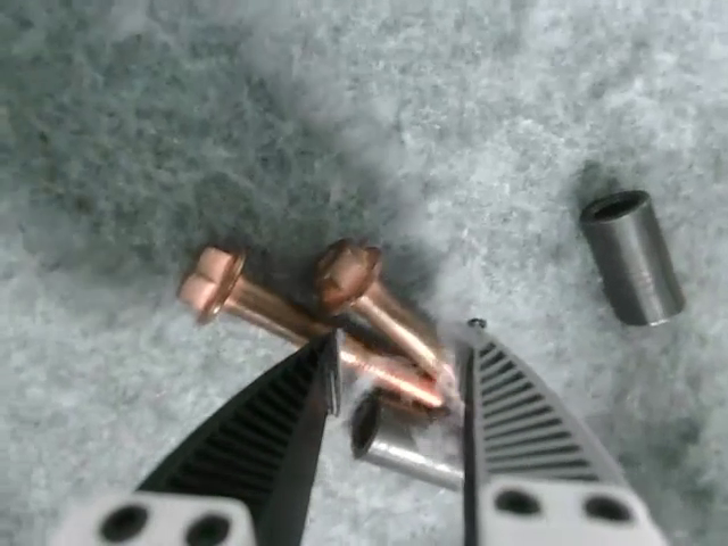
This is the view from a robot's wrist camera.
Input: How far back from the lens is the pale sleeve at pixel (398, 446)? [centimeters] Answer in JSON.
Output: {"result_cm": 13.3}
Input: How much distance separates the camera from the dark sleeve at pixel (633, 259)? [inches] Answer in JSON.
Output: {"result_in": 5.2}
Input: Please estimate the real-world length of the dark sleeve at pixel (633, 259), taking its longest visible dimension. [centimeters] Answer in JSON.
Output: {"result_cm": 3.7}
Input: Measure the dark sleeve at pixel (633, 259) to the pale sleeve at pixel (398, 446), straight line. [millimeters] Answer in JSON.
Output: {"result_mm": 77}
